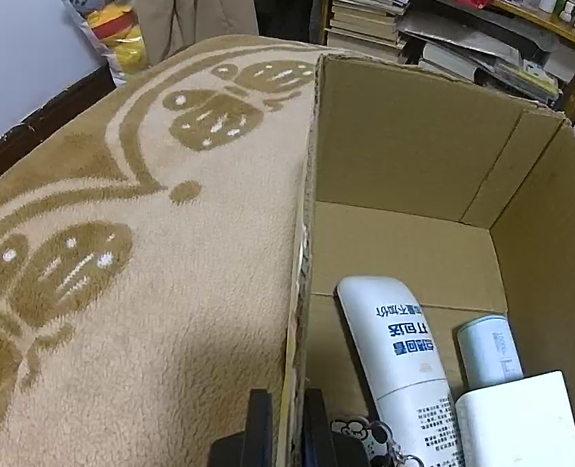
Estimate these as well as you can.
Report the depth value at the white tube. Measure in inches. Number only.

6.8

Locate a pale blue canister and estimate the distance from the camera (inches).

(489, 350), 7.4 in

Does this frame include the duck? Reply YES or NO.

NO

